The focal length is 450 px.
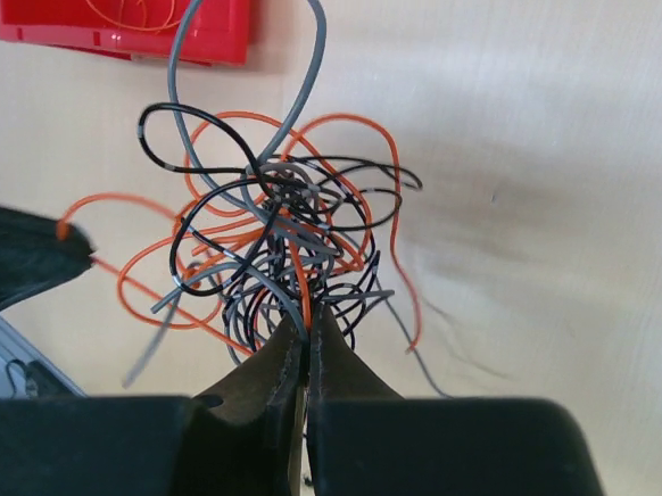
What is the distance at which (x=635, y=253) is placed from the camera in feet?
0.590

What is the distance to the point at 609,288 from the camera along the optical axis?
7.37 inches

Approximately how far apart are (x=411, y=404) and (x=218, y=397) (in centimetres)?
5.1

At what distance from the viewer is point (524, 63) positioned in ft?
0.619

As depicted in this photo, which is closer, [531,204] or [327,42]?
[531,204]

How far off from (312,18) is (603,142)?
15.4 centimetres

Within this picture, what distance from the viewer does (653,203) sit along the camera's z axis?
174 mm

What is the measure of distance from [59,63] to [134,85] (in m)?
0.101

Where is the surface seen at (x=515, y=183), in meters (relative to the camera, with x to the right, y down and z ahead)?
(0.082, -0.028, 0.199)

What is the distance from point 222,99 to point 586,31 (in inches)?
7.81

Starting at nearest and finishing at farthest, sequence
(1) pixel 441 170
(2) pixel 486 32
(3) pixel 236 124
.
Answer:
(2) pixel 486 32 → (1) pixel 441 170 → (3) pixel 236 124

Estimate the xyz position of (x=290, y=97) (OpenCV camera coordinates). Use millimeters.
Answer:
(-23, -85, 255)

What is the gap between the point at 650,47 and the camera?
16.6 centimetres

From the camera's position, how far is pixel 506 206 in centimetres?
20.3

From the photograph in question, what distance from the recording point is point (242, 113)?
26.7 centimetres

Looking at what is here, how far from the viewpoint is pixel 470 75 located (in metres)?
0.201

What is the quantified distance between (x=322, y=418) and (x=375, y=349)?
0.229m

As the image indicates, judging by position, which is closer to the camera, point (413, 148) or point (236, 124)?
point (413, 148)

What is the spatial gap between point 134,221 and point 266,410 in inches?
12.88

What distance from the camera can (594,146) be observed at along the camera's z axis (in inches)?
7.12

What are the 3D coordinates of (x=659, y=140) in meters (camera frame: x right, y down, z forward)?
(0.124, -0.040, 0.169)

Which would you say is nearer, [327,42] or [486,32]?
[486,32]

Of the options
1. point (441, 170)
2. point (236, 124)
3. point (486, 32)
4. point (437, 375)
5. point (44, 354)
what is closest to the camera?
point (486, 32)
